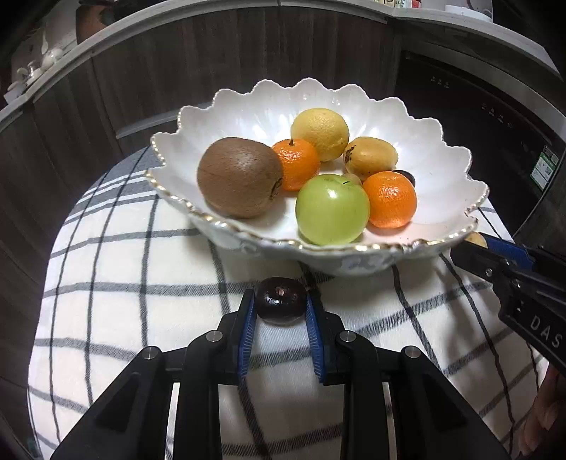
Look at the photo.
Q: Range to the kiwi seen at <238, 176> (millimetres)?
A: 127
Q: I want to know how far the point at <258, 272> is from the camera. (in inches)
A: 5.8
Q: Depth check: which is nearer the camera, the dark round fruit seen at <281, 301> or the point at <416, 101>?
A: dark round fruit seen at <281, 301>
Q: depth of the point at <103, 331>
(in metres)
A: 0.111
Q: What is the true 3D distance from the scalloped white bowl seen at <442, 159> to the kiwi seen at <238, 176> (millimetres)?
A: 197
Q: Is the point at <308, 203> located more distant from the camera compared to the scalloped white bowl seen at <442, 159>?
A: No
